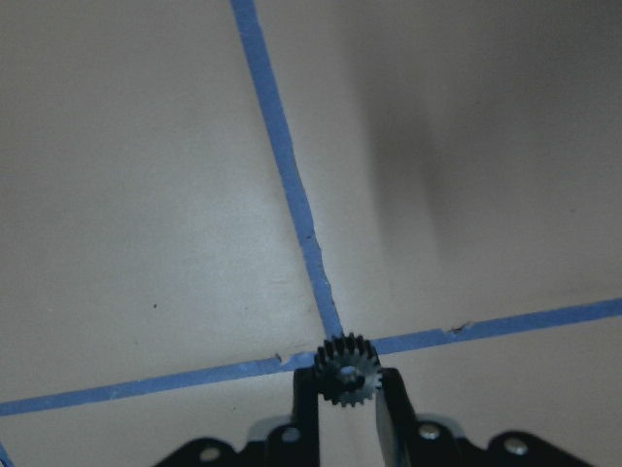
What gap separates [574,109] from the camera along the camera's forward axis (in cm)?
19.3

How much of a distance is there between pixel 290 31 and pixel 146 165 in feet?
0.307

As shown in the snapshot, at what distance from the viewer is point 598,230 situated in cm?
20.9

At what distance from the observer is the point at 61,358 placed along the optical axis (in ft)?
0.876

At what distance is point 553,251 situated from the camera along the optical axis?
214 millimetres

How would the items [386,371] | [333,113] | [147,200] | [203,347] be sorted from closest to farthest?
1. [386,371]
2. [333,113]
3. [147,200]
4. [203,347]

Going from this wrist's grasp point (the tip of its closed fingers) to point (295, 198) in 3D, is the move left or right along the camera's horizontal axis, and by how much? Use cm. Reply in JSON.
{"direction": "left", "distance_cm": 2.0}

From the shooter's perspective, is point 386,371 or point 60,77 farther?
point 60,77

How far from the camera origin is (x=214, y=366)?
10.12 inches

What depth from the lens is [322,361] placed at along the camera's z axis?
0.496 ft

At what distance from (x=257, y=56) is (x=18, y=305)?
0.195 metres

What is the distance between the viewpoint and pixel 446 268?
0.730ft

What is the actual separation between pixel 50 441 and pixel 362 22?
311 mm

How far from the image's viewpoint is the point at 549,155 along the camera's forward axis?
20.0 cm

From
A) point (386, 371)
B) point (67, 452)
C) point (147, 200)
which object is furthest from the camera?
point (67, 452)

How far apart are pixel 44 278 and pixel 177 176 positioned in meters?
0.102

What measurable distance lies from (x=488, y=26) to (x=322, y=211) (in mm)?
106

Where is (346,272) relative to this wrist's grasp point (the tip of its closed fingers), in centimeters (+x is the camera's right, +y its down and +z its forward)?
(0.5, -3.8, 6.9)

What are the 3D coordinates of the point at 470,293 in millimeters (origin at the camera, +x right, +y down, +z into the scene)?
(79, 30, 226)

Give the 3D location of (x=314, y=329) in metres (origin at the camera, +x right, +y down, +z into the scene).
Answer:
(0.001, 0.051, 0.242)

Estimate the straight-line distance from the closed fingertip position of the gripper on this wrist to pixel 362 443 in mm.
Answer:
124

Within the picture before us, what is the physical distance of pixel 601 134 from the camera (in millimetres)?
195

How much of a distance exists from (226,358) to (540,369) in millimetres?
169

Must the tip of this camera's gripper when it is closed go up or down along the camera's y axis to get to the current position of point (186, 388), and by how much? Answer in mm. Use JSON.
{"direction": "down", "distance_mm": 33}

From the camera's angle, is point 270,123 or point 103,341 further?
point 103,341

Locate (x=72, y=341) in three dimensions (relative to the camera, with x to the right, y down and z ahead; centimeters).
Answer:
(-14.0, 6.2, 26.2)

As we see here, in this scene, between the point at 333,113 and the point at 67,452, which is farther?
the point at 67,452
